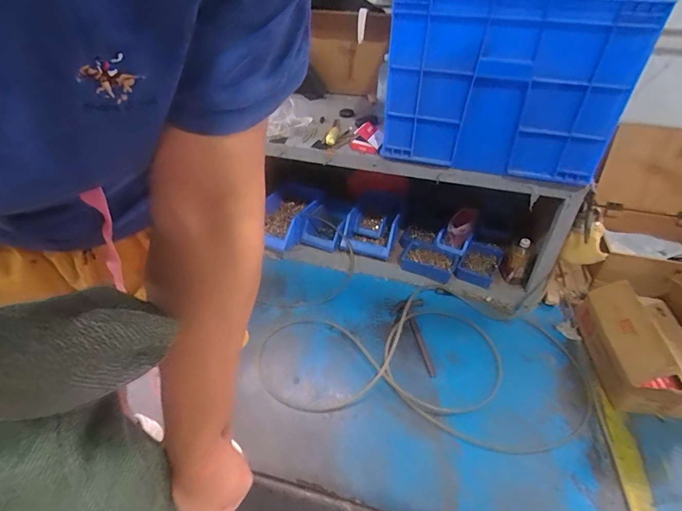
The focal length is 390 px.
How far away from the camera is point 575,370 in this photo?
120.3cm

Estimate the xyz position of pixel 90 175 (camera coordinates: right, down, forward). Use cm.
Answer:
(-15.1, -4.8, 23.4)

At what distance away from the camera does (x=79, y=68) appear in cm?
17.0

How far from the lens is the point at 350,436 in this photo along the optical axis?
1058 millimetres

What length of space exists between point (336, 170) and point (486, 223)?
676 millimetres

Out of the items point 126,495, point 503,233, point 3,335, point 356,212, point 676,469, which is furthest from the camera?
point 356,212

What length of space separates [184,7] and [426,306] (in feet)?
4.360

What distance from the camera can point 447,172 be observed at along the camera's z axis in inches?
46.80

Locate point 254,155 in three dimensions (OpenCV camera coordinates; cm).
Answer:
(-5.9, -6.8, 26.2)

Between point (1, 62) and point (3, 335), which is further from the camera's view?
point (3, 335)

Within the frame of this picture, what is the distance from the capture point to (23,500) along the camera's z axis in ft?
0.909

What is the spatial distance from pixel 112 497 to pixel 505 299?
1.374 meters

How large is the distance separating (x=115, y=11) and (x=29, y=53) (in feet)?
0.126

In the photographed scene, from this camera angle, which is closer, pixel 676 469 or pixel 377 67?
pixel 676 469

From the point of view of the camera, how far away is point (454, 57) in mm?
997

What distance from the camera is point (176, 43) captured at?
18.3 centimetres

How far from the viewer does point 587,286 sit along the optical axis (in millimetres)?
1413

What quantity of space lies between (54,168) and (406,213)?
155.4 cm

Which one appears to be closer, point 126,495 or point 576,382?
point 126,495

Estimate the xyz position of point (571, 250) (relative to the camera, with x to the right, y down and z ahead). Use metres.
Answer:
(0.758, -0.018, 1.277)

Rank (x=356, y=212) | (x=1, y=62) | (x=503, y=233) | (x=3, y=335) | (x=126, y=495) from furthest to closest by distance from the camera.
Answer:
(x=356, y=212) > (x=503, y=233) > (x=126, y=495) > (x=3, y=335) > (x=1, y=62)

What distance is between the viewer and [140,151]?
0.235 metres

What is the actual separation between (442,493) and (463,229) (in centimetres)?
89.9
